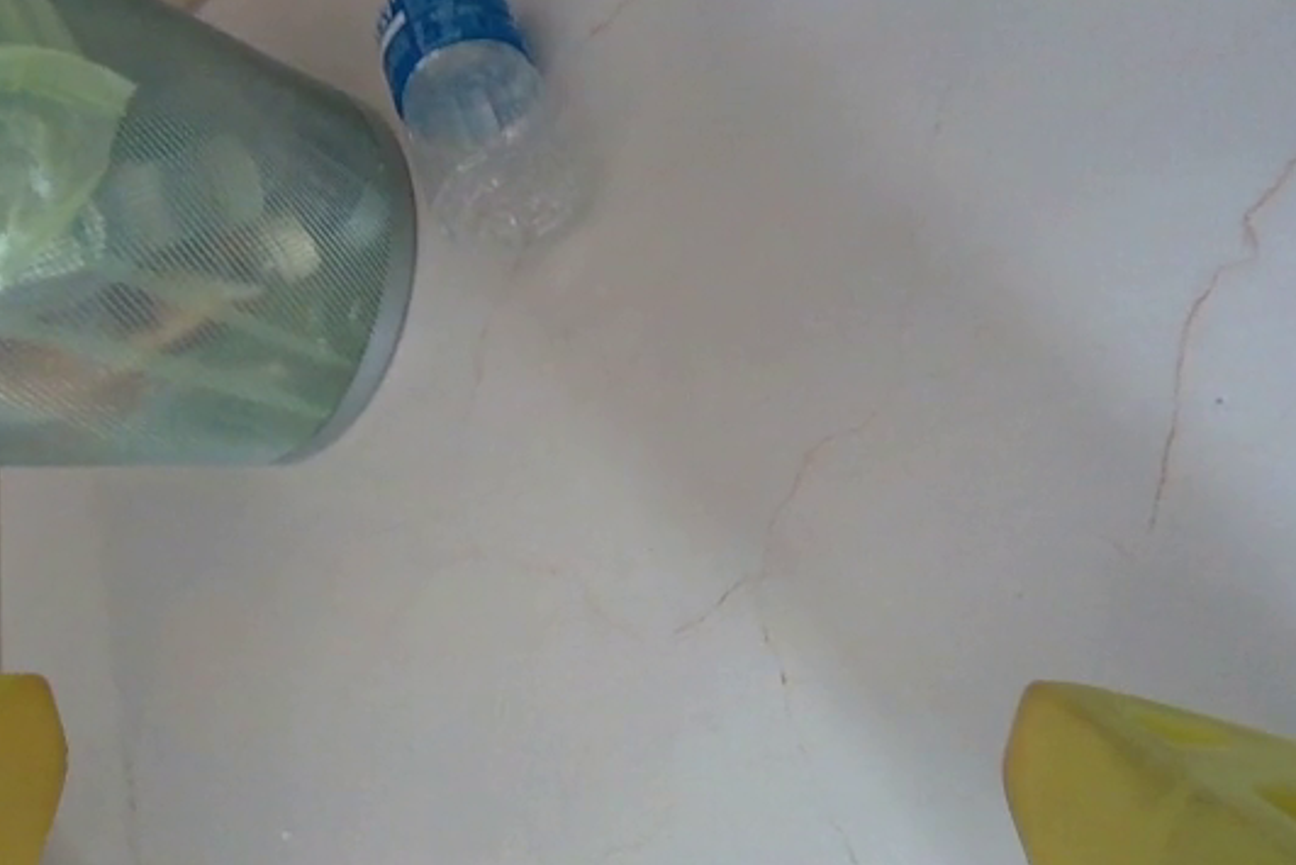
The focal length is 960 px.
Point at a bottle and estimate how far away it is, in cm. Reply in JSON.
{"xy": [468, 88], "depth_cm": 40.3}
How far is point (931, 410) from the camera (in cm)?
30.4
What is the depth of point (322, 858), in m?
0.47
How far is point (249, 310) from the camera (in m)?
0.41
